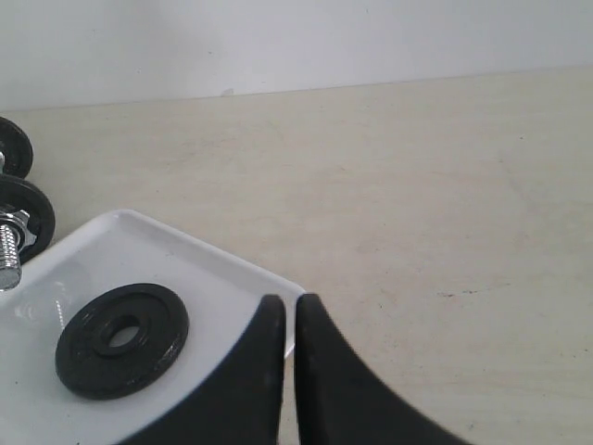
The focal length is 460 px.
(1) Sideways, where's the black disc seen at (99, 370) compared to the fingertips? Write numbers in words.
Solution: thirteen centimetres left
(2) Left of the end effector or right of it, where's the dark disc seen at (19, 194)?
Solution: left
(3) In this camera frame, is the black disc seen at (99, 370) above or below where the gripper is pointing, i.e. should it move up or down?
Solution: down
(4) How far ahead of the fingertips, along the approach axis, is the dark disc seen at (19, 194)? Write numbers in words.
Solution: twenty-eight centimetres
